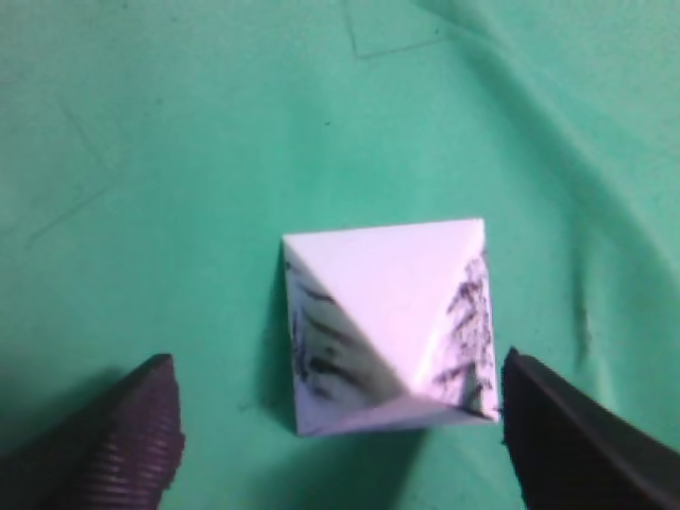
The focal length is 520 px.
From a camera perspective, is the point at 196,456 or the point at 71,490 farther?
the point at 196,456

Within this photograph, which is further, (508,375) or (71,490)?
(508,375)

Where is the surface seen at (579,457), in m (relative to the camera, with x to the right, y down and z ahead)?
(0.036, 0.034, 0.080)

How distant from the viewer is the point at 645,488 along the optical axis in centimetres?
6.8

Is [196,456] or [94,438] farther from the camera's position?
[196,456]

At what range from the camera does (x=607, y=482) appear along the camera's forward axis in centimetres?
7.2

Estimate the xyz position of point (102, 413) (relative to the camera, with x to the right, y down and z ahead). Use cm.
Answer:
(-4.0, 3.0, 8.8)

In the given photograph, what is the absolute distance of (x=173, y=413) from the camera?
0.347 feet

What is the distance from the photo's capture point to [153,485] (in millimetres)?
97

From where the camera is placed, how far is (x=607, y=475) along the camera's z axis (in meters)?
0.073

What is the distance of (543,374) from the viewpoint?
10.3 centimetres

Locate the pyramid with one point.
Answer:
(388, 324)

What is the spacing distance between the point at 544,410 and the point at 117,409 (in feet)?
0.242

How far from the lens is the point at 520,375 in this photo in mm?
104

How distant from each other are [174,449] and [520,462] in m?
0.069

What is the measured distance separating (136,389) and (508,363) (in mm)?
74

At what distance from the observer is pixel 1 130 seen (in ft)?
0.445
